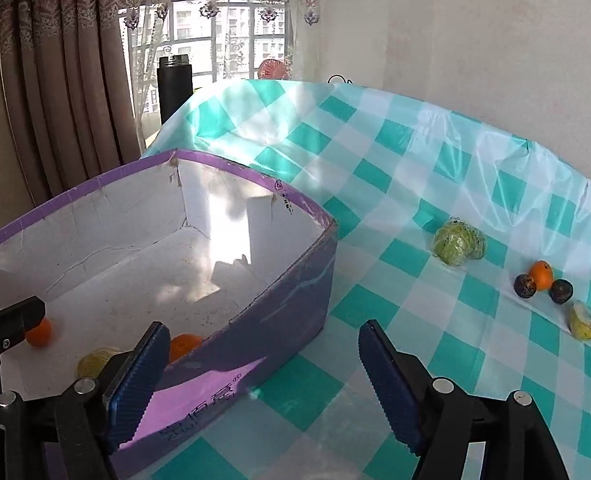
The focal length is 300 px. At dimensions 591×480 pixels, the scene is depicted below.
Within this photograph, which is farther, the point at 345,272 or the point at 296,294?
the point at 345,272

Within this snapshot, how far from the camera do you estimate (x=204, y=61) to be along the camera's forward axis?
1009 mm

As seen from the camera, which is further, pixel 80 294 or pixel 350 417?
pixel 80 294

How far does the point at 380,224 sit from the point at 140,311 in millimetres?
337

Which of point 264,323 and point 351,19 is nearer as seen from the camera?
point 264,323

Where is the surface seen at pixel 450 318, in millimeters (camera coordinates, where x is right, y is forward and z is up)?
(176, 294, -85)

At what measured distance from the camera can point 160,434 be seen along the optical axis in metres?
0.146

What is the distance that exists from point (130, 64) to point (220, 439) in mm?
1034

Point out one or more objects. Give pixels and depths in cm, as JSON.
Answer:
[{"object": "wrapped green fruit", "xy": [457, 243], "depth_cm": 34.6}, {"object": "bench", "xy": [361, 170], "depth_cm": 44.1}]

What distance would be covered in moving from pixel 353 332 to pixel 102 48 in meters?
0.846

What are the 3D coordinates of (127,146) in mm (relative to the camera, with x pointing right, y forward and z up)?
(-479, 734, 275)

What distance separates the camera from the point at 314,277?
0.205 meters

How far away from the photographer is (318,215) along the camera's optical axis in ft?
0.769

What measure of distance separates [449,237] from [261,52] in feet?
3.660

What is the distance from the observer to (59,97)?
52.1 centimetres

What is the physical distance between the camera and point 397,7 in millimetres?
681

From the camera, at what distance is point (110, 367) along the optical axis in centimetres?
7.4

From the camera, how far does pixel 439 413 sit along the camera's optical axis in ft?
0.212
